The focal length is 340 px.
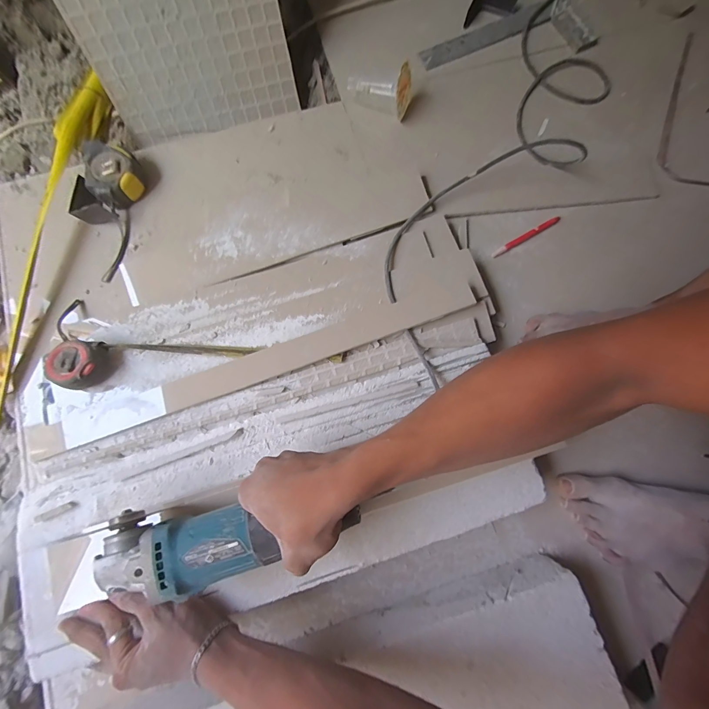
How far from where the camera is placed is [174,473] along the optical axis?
1.315 feet

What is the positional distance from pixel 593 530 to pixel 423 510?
0.241 m

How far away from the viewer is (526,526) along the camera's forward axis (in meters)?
0.460

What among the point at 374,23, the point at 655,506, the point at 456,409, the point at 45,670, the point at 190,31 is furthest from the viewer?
the point at 374,23

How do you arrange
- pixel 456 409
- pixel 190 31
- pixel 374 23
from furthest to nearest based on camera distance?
1. pixel 374 23
2. pixel 190 31
3. pixel 456 409

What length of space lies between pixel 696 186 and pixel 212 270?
30.81 inches

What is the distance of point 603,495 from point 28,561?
26.84 inches

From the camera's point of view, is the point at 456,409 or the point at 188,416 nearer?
the point at 456,409

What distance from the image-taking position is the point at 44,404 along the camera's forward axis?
18.15 inches

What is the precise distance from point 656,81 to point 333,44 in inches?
22.24

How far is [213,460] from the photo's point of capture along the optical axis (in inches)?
15.91

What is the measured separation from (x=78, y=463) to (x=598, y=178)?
861 millimetres

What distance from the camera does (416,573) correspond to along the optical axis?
44.4cm

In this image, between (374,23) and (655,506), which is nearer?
(655,506)

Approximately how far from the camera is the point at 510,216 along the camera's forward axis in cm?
54.8

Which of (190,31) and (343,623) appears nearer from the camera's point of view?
(343,623)

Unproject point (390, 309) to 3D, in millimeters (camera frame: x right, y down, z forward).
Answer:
(49, -61, 466)

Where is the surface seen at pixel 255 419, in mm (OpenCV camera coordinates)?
(-120, 79, 415)

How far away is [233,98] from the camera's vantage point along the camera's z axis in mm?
588

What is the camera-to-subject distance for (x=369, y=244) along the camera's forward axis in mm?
507

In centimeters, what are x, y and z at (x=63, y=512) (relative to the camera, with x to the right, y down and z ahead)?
(-32.9, 17.8, 38.6)

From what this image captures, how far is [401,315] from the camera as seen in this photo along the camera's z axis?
0.461 meters

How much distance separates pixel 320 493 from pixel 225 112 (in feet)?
2.157
